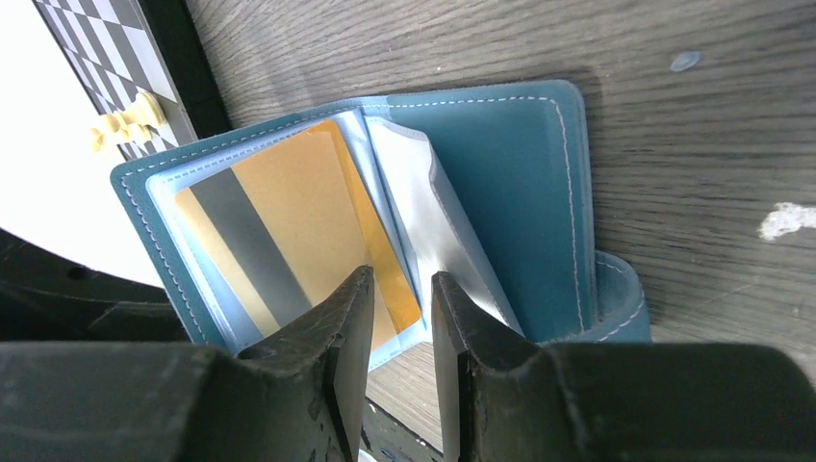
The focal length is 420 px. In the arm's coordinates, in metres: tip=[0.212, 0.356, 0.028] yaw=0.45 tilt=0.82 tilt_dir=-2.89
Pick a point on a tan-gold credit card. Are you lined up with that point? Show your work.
Tan-gold credit card: pixel (290, 202)
Going straight down, the gripper lands at: (422, 265)
Offset right in the picture ≈ -0.031 m
Offset up in the picture ≈ 0.028 m
Picture right, in the arm's axes = (cos(yaw), sin(yaw)) = (cos(0.45), sin(0.45)) = (0.900, 0.435)
Picture up, in the arm's axes = (-sin(yaw), cos(yaw)) = (-0.435, 0.900)
Move = offset right * picture right + offset up * picture up = -0.031 * (0.900, 0.435) + 0.028 * (-0.435, 0.900) = (-0.040, 0.012) m
Target = tip + move = (0.212, 0.356) + (-0.040, 0.012) = (0.172, 0.368) m
Distance to move = sqrt((-0.040)^2 + 0.012^2) = 0.042 m
Lined up (within 0.02 m)? 0.042 >= 0.02, so no
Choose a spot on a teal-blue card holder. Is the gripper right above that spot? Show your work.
Teal-blue card holder: pixel (510, 164)
Going straight down, the gripper lands at: (422, 265)
Offset right in the picture ≈ 0.027 m
Offset up in the picture ≈ 0.056 m
Picture right, in the arm's axes = (cos(yaw), sin(yaw)) = (cos(0.45), sin(0.45)) = (0.900, 0.435)
Picture up, in the arm's axes = (-sin(yaw), cos(yaw)) = (-0.435, 0.900)
Move = offset right * picture right + offset up * picture up = 0.027 * (0.900, 0.435) + 0.056 * (-0.435, 0.900) = (0.000, 0.062) m
Target = tip + move = (0.212, 0.356) + (0.000, 0.062) = (0.212, 0.418) m
Distance to move = sqrt(0.000^2 + 0.062^2) = 0.062 m
Lined up (within 0.02 m)? 0.062 >= 0.02, so no
